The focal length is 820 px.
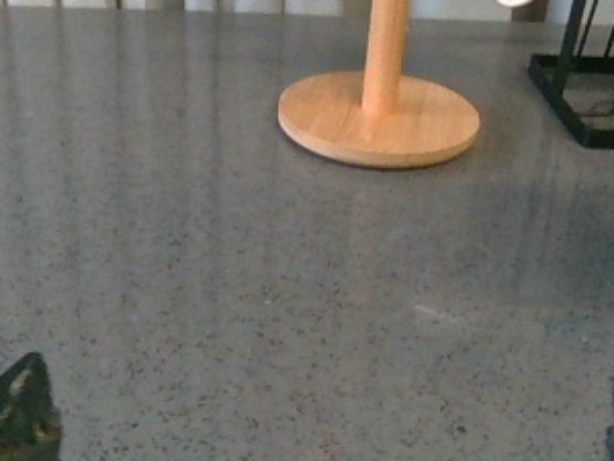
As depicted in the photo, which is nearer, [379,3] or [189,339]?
[189,339]

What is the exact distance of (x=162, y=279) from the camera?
376mm

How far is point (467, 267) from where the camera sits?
0.40m

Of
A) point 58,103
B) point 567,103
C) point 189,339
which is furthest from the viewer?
point 567,103

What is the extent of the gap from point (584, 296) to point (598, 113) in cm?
20.9

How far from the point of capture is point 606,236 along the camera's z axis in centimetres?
43.9

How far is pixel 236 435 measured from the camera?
11.76 inches

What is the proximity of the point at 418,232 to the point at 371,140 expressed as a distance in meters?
0.08

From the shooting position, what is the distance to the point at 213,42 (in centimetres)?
65.9

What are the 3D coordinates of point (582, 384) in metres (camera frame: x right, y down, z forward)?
(0.109, 0.061, 0.338)

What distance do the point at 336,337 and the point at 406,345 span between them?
0.096 ft

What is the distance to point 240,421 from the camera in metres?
0.30

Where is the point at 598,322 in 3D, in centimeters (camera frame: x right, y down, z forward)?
(12.9, 4.0, 37.4)

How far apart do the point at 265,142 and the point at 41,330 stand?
211mm

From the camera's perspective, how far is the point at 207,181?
0.46m

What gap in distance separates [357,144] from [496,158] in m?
0.09

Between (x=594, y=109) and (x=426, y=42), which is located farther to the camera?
(x=426, y=42)

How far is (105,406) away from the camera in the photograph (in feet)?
1.00

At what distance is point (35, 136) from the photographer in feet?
1.61

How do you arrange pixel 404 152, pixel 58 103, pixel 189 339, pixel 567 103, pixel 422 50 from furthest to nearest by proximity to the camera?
1. pixel 422 50
2. pixel 567 103
3. pixel 58 103
4. pixel 404 152
5. pixel 189 339

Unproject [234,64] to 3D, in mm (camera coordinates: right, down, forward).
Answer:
(-56, -127, 617)

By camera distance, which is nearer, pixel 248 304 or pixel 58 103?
pixel 248 304

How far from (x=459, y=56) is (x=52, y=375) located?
463 mm
